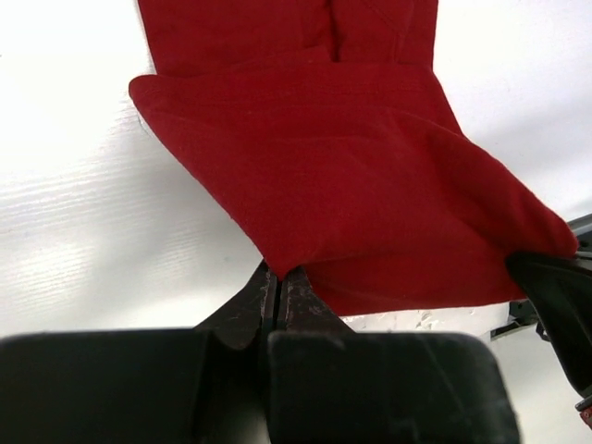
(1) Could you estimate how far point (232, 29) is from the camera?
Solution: ~9.2 in
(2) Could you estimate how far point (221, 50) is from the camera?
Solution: ~9.3 in
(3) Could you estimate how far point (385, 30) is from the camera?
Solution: ~10.6 in
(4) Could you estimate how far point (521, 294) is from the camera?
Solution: ~8.5 in
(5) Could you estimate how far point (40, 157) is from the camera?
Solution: ~9.0 in
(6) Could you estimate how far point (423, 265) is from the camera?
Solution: ~7.8 in
